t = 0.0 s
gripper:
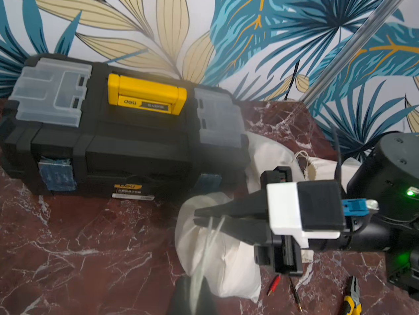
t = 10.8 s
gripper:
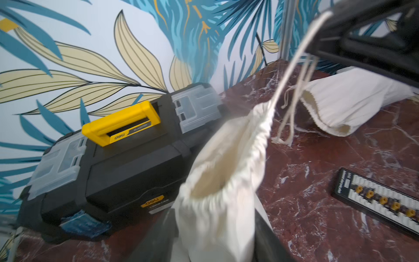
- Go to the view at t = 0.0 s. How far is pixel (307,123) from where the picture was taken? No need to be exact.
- about 88 centimeters
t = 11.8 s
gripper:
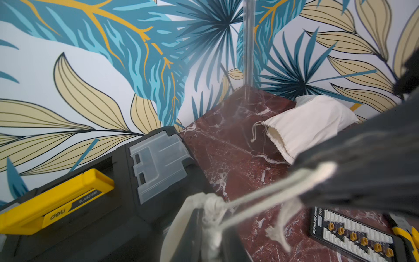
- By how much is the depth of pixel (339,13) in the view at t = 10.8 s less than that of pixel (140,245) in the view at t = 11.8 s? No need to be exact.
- 15 centimeters
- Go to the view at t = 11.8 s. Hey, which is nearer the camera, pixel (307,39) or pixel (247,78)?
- pixel (307,39)
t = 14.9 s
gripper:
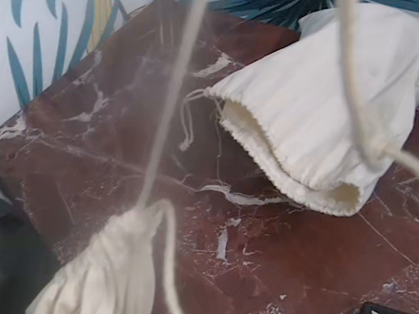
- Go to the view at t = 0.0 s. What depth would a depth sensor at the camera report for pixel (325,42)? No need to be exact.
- about 77 centimeters
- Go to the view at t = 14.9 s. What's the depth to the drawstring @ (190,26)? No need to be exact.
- about 70 centimeters
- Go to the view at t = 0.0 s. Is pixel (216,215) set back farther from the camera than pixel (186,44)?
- no
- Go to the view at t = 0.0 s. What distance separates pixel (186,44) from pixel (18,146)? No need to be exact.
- about 43 centimeters
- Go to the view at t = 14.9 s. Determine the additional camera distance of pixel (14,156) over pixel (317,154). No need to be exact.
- about 8 centimeters
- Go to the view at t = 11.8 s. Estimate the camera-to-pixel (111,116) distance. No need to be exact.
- about 42 centimeters
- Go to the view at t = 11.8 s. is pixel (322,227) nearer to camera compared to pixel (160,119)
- yes
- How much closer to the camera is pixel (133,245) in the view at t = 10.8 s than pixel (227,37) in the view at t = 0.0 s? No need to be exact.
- 27 centimeters
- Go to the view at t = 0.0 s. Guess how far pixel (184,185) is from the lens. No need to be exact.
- about 42 centimeters
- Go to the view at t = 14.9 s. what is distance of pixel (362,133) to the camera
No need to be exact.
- about 44 centimeters
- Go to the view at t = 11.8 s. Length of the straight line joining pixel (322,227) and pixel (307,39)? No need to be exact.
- about 55 centimeters
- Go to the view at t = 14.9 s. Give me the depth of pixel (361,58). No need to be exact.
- about 49 centimeters
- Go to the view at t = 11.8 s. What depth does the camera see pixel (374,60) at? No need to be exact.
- about 43 centimeters
